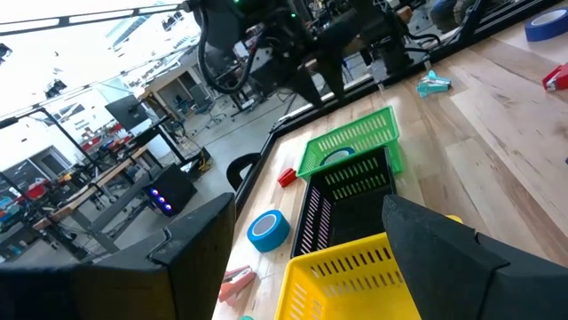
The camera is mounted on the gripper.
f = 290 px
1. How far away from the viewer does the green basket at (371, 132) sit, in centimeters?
The depth is 47 cm.
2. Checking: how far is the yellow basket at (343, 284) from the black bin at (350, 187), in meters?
Roughly 0.16 m.
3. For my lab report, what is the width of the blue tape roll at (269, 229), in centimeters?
Around 6 cm, I'd say.
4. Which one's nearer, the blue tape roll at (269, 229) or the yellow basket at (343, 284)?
the yellow basket
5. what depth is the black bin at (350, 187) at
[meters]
Roughly 0.40 m from the viewpoint.
